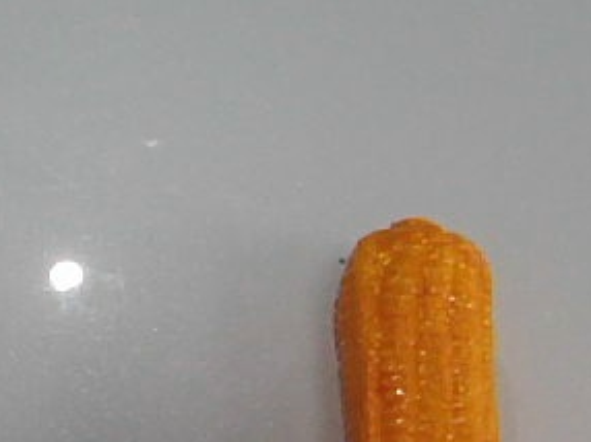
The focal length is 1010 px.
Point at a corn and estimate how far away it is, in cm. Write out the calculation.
Pixel: (414, 333)
Edges: (341, 382), (493, 372)
Span in pixels = sqrt((493 - 341)^2 + (382 - 372)^2) = 152 px
Real span ≈ 4.3 cm
Distance from the camera = focal length * real span / span in pixels = 1010 * 4.3 / 152 = 28.6 cm
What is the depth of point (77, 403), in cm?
33.5
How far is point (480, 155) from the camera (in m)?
0.368
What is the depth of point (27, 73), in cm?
40.4
